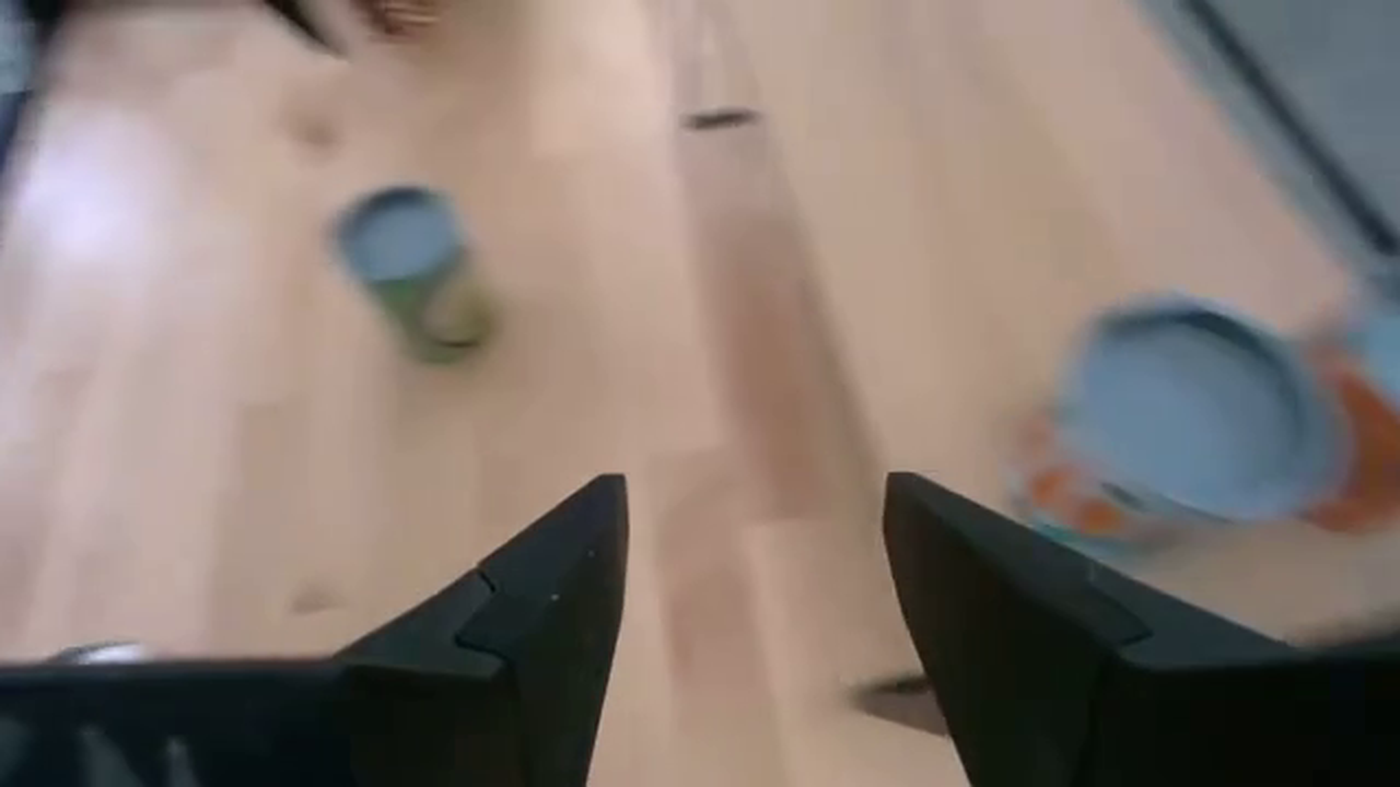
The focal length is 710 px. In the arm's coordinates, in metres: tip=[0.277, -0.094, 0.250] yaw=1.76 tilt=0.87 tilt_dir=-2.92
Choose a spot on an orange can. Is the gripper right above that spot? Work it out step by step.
Orange can: pixel (1193, 416)
Spot straight below the gripper: (736, 696)
Error right in the picture ≈ 0.119 m
Error up in the picture ≈ 0.048 m
Picture right, in the arm's axes = (cos(yaw), sin(yaw)) = (cos(1.76), sin(1.76)) = (-0.188, 0.982)
Picture up, in the arm's axes = (-sin(yaw), cos(yaw)) = (-0.982, -0.188)
Move = error right × picture right + error up × picture up = 0.119 × (-0.188, 0.982) + 0.048 × (-0.982, -0.188) = (-0.070, 0.108) m
Target = tip + move = (0.277, -0.094) + (-0.070, 0.108) = (0.207, 0.014) m
Distance to move = √((-0.070)² + 0.108²) = 0.129 m
Lined up (within 0.02 m)? 0.129 ≥ 0.02, so no
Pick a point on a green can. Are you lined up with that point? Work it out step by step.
Green can: pixel (416, 261)
Spot straight below the gripper: (736, 696)
Error right in the picture ≈ -0.159 m
Error up in the picture ≈ 0.193 m
Picture right, in the arm's axes = (cos(yaw), sin(yaw)) = (cos(1.76), sin(1.76)) = (-0.188, 0.982)
Picture up, in the arm's axes = (-sin(yaw), cos(yaw)) = (-0.982, -0.188)
Move = error right × picture right + error up × picture up = -0.159 × (-0.188, 0.982) + 0.193 × (-0.982, -0.188) = (-0.160, -0.192) m
Target = tip + move = (0.277, -0.094) + (-0.160, -0.192) = (0.117, -0.286) m
Distance to move = √((-0.160)² + (-0.192)²) = 0.250 m
Lined up (within 0.02 m)? 0.250 ≥ 0.02, so no
